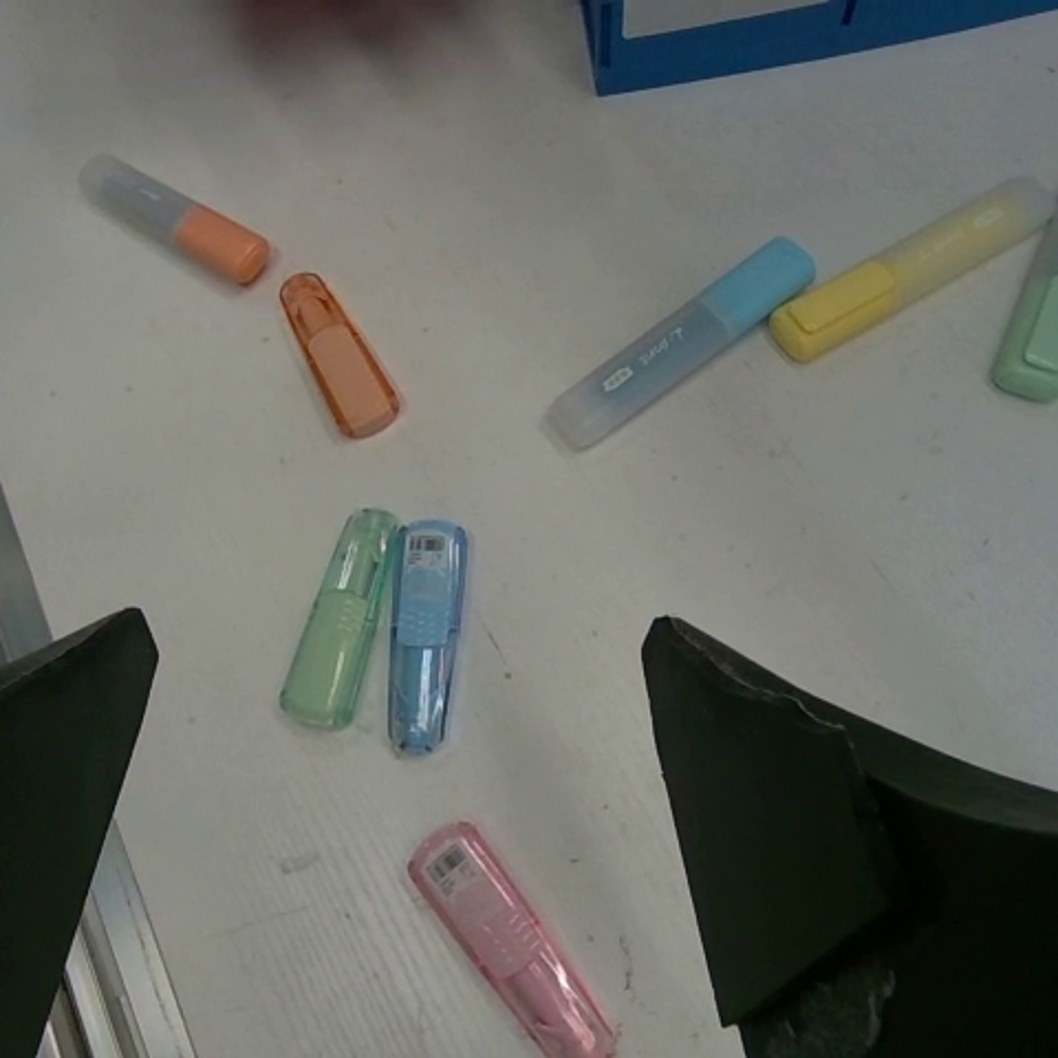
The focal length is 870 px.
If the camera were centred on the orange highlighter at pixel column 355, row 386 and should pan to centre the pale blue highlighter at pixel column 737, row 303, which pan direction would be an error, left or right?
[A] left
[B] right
[A]
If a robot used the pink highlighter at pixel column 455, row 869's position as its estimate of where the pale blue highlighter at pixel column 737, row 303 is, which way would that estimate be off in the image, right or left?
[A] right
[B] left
[B]
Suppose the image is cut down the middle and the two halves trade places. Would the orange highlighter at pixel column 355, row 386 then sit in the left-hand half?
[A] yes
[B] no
[B]
